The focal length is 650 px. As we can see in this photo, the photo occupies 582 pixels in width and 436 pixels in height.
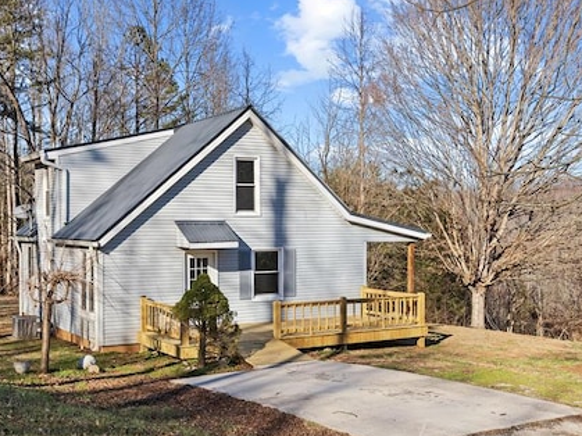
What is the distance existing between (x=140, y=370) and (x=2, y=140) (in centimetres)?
2680

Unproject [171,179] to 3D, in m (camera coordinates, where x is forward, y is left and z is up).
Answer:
(16.27, 2.89, 0.92)

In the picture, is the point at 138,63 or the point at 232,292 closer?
the point at 232,292

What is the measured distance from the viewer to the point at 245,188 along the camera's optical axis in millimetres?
17556

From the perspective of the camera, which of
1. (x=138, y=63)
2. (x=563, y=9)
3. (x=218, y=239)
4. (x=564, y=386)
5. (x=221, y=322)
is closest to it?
(x=564, y=386)

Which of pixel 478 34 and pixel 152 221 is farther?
pixel 478 34

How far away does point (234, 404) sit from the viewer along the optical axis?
10008mm

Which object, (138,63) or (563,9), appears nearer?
(563,9)

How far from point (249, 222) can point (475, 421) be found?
982cm

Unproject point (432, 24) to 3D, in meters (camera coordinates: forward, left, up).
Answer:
(19.72, -4.30, 5.87)

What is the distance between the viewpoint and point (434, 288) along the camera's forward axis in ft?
91.1

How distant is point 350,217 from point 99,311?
7123 mm

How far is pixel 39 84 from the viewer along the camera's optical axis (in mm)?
30263

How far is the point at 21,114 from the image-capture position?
1143 inches

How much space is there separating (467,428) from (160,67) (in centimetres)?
2747

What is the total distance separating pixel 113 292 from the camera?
1575cm

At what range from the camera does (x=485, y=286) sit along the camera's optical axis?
21491 millimetres

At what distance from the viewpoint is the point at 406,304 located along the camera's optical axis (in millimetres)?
16875

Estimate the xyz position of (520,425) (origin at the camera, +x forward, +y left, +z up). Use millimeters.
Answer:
(8530, -3120, -2832)

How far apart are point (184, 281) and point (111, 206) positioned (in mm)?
2689

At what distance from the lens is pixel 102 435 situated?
22.8 ft

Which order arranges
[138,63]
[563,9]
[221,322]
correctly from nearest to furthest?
[221,322] → [563,9] → [138,63]

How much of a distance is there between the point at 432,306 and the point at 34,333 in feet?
53.5
